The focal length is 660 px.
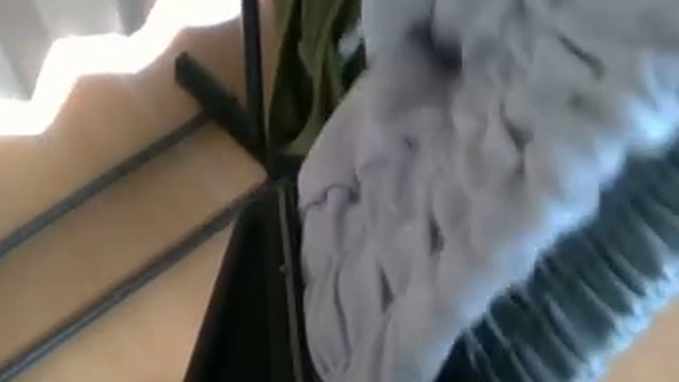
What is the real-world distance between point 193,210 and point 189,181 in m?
0.051

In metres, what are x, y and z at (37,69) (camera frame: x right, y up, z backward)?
(-0.482, 0.195, -1.023)

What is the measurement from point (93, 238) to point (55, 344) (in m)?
0.166

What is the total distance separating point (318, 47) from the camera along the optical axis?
55.6 centimetres

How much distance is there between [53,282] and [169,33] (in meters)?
0.481

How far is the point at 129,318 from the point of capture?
2.863ft

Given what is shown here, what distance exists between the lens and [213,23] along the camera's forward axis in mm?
1164

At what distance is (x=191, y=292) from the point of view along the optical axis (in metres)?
0.898

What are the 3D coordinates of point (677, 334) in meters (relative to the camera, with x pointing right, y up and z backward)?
(0.424, -0.184, -0.888)

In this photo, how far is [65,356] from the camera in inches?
32.99

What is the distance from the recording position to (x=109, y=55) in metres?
1.096

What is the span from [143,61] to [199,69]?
0.105m

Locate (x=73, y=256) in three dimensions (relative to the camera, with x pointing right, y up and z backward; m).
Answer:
(-0.385, -0.093, -0.917)

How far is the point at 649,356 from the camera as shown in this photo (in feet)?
2.862

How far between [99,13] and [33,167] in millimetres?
268

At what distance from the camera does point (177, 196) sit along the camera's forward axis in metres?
0.980

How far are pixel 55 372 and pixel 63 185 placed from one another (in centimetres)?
29.5

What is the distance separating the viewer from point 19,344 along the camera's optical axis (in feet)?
2.762
